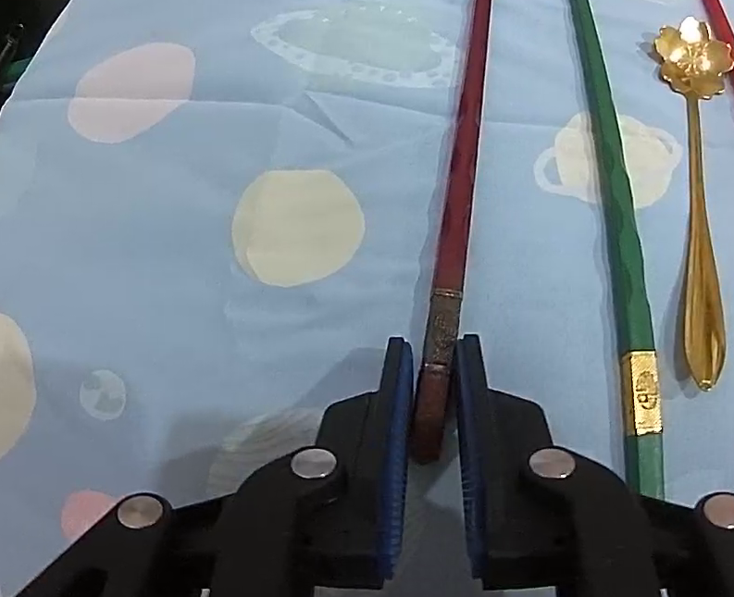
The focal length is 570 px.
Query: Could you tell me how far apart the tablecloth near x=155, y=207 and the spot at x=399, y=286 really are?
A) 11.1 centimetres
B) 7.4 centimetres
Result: B
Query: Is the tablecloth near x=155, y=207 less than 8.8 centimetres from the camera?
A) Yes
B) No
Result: B
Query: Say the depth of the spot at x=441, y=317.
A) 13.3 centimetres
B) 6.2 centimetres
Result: A
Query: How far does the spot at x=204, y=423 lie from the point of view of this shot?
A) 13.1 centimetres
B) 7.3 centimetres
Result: A
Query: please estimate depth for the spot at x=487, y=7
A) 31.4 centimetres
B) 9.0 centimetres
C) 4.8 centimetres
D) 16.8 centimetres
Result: D
